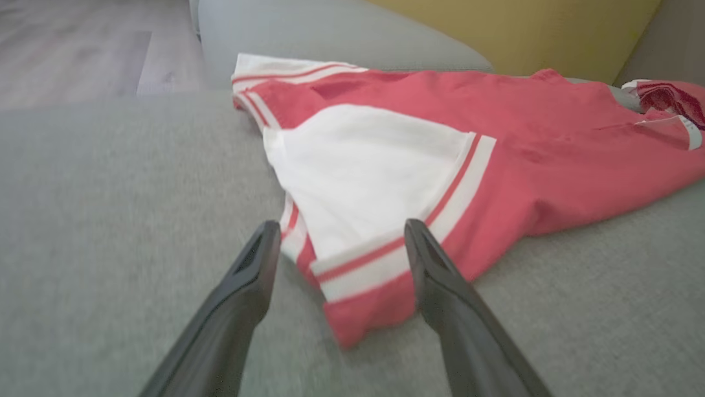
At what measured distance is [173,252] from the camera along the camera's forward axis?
0.134 meters

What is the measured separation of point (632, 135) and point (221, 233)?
36.5cm

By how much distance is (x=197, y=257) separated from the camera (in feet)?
0.439

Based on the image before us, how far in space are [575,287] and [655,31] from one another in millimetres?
874

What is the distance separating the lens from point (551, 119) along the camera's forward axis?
0.304 metres

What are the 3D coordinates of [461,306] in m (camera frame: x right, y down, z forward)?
(0.025, 0.025, 0.073)

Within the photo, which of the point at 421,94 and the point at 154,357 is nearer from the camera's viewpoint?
the point at 154,357

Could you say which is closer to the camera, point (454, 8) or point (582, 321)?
point (582, 321)

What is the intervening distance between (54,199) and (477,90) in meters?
0.355

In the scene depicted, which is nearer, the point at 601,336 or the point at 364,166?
the point at 601,336

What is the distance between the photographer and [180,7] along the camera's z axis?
235.0cm

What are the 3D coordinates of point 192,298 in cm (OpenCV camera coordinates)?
(-6.2, 3.9, 11.9)

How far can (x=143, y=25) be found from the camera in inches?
72.83

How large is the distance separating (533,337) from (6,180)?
0.274 metres

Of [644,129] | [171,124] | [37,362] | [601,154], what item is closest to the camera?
[37,362]

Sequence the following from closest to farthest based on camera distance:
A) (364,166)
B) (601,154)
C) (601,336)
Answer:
(601,336) → (364,166) → (601,154)

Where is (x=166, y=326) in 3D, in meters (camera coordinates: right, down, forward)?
(-0.068, 0.046, 0.110)

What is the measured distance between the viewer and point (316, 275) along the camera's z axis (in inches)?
4.63

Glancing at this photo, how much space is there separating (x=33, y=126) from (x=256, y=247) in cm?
24.2

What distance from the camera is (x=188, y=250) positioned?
5.34 inches

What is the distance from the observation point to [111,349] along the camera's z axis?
102 millimetres

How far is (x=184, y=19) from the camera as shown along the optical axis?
2073 mm

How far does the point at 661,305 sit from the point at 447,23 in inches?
33.76
